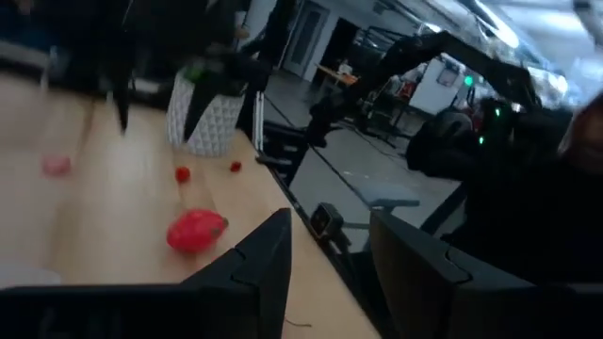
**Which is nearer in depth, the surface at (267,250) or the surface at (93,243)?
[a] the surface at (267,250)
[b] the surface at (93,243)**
a

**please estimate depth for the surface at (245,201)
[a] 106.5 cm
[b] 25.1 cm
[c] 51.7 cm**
c

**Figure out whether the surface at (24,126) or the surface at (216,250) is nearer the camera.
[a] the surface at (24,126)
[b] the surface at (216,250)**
b

